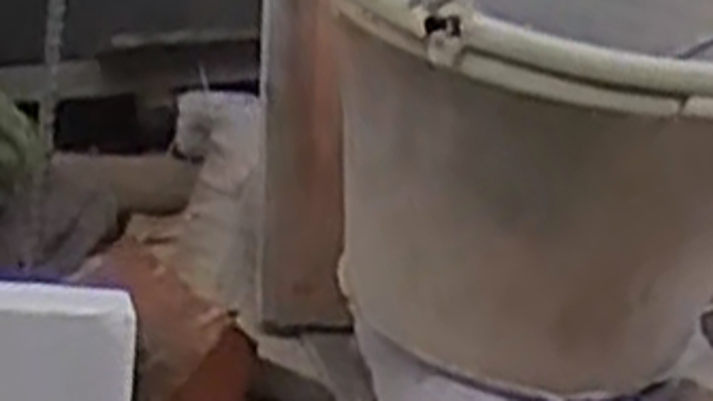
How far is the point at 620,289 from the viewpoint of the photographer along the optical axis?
809 millimetres

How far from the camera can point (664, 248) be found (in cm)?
80.0

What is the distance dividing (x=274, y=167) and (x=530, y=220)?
0.726 feet

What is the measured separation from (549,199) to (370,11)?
14.8 centimetres

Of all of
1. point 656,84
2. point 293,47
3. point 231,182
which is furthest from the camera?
point 231,182

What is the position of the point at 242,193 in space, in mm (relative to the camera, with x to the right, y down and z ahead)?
(-81, -5, 1131)

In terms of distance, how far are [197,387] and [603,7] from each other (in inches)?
12.61

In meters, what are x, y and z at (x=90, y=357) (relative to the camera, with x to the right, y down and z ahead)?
(-0.134, 0.079, 0.801)

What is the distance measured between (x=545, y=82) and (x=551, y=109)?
46mm

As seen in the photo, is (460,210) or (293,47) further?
(293,47)

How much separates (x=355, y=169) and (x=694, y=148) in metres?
0.214

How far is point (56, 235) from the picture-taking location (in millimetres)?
1110

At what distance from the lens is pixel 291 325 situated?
0.957 m

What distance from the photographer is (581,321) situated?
823mm

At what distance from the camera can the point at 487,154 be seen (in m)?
0.798

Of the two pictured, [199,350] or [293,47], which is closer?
[199,350]

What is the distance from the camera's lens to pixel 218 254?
1007mm

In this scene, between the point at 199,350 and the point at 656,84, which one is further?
the point at 199,350

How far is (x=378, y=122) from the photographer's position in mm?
827

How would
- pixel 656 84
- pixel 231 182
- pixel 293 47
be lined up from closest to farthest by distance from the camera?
pixel 656 84 → pixel 293 47 → pixel 231 182

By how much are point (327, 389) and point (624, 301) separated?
0.204 m

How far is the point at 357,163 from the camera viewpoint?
896mm

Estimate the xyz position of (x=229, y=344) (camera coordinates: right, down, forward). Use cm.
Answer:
(-7.0, 7.9, 87.3)
